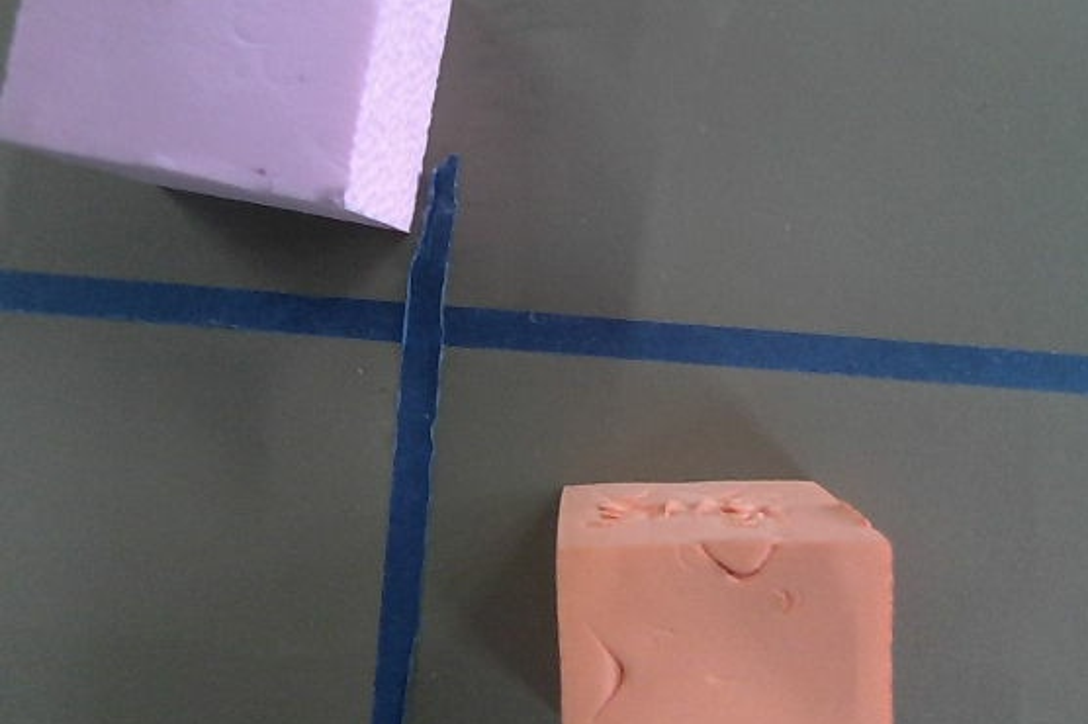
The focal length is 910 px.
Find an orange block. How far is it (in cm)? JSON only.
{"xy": [725, 607], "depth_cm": 16.2}
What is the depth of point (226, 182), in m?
0.162
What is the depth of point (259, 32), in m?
0.162
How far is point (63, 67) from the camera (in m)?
0.161
